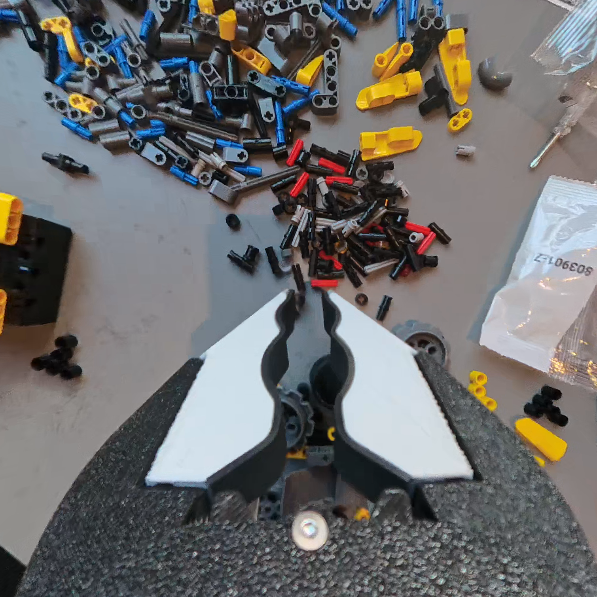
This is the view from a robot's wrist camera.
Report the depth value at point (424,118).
~203 mm
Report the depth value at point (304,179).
~195 mm
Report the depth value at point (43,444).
~191 mm
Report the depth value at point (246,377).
~87 mm
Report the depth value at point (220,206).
~199 mm
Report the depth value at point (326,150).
~196 mm
